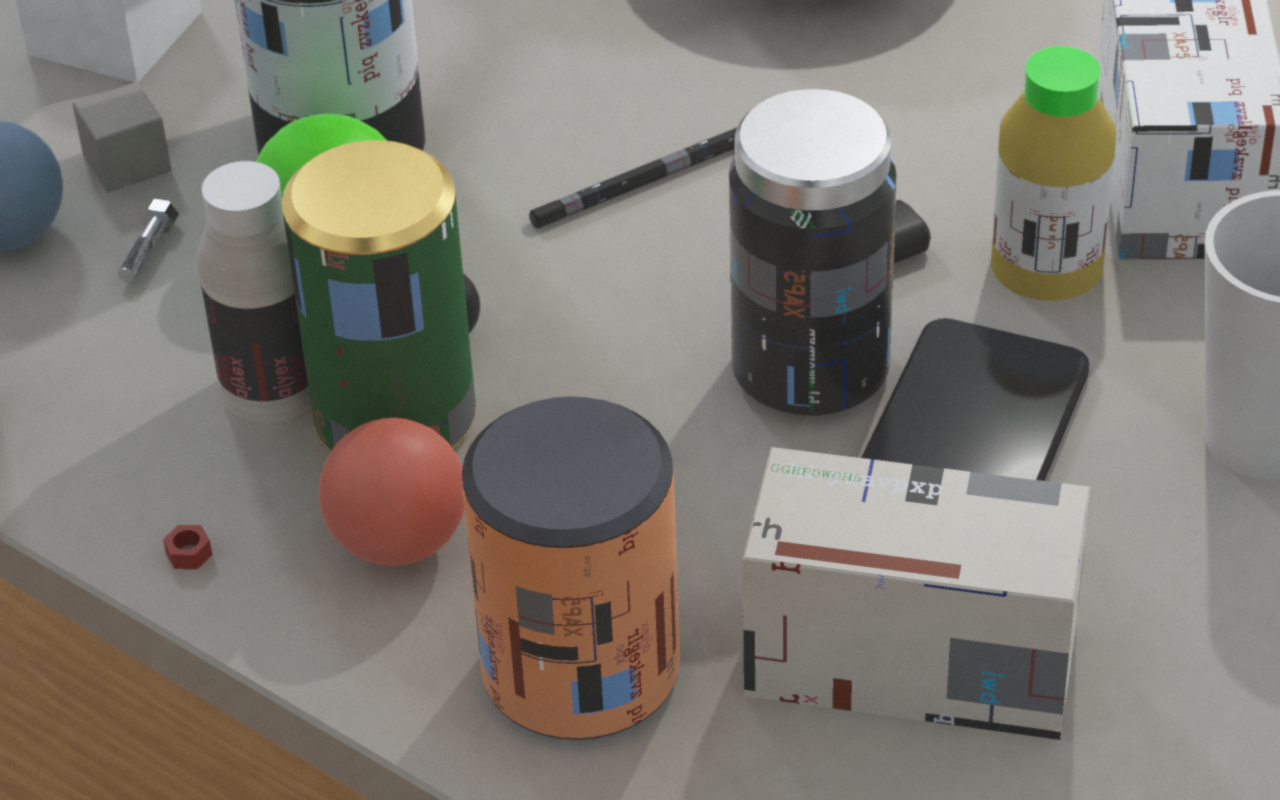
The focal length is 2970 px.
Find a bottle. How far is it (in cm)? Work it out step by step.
Location: (1054, 179)
Endpoints: (1042, 299), (1065, 46)
Size in pixels = √((1065 - 1042)² + (299 - 46)²) = 254 px
Physical size ≈ 11.1 cm
Distance = focal length × physical size / size in pixels = 2970 × 11.1 / 254 = 129.8 cm
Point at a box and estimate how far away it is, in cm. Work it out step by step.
Location: (913, 591)
Endpoints: (743, 572), (1077, 613)
Size in pixels = √((1077 - 743)² + (613 - 572)²) = 337 px
Physical size ≈ 11.8 cm
Distance = focal length × physical size / size in pixels = 2970 × 11.8 / 337 = 104.0 cm
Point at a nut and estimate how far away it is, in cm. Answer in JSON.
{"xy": [185, 539], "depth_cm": 116.3}
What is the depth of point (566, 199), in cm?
129.9
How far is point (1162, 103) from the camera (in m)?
1.231
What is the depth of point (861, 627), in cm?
106.0
